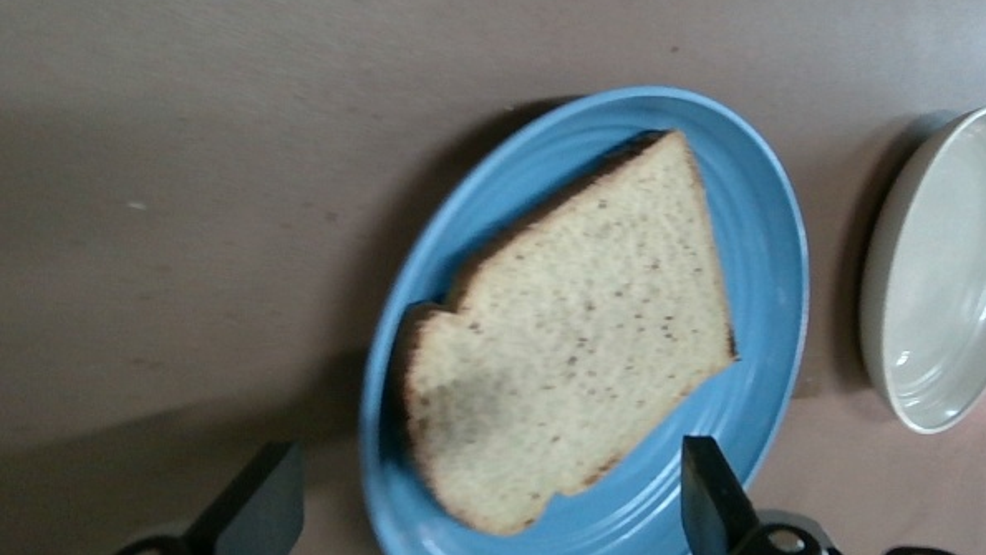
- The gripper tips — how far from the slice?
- 6.6 cm.
